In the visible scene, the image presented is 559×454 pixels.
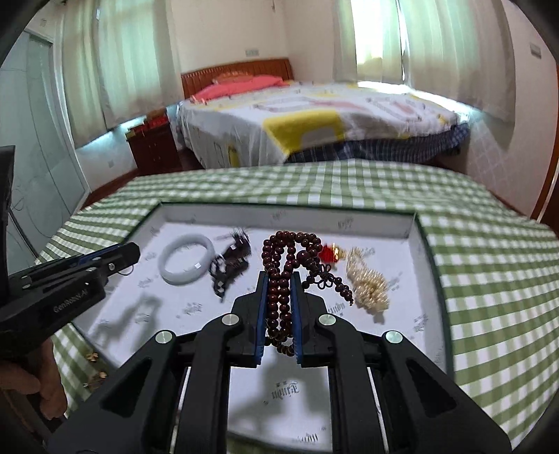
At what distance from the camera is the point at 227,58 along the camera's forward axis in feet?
6.20

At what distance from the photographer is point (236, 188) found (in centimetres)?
35.6

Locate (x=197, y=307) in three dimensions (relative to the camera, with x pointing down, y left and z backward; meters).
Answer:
(0.075, 0.075, -0.177)

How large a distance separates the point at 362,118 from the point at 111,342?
706 mm

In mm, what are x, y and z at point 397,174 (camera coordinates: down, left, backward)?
(-97, -222, -356)

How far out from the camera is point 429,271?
146 millimetres

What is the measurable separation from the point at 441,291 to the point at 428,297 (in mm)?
19

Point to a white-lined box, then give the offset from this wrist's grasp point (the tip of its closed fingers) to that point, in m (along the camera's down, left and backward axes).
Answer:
(423, 244), offset (-0.019, -0.133, -0.038)

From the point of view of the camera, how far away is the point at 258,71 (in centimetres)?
208.9

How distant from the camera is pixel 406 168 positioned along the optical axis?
362mm

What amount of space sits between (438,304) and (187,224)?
0.30m

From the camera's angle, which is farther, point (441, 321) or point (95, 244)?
point (95, 244)

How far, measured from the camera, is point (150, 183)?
46.8 cm

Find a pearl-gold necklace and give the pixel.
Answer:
(369,285)

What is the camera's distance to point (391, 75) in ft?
3.85

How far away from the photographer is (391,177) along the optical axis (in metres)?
0.35

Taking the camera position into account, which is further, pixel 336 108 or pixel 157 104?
pixel 157 104

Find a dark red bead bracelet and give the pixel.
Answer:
[283,265]

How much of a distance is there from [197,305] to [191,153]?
227.8cm

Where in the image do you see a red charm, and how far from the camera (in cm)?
(328, 253), 19.2 cm

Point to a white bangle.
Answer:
[187,262]

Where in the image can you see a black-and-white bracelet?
(231,265)

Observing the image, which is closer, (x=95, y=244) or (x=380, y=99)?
(x=95, y=244)
